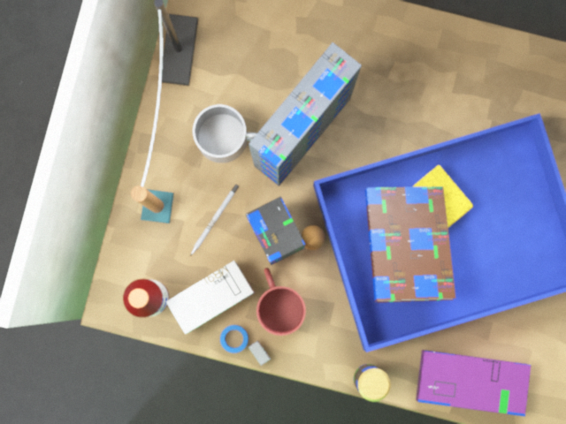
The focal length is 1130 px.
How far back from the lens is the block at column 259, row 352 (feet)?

6.4 feet

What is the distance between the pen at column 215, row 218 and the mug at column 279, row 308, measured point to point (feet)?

0.6 feet

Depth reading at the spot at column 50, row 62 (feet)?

9.4 feet

